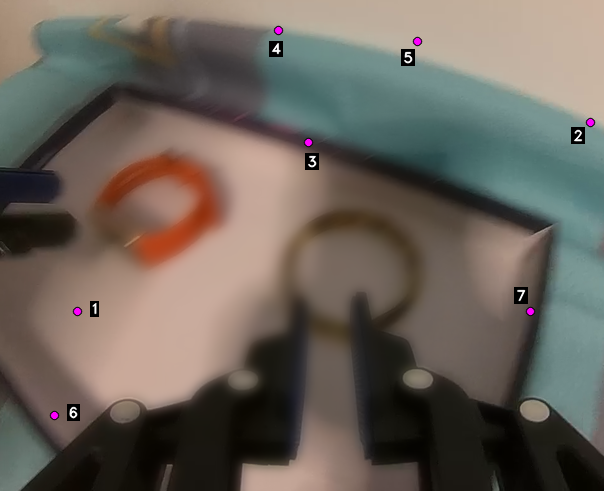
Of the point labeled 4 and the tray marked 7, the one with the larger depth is the point labeled 4.
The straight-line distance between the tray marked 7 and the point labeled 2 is 121 millimeters.
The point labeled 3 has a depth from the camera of 189 millimeters.
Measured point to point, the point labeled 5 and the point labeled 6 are 279 millimeters apart.
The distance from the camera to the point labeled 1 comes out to 173 millimeters.
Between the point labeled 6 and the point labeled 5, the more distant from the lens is the point labeled 5.
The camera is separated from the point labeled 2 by 161 millimeters.
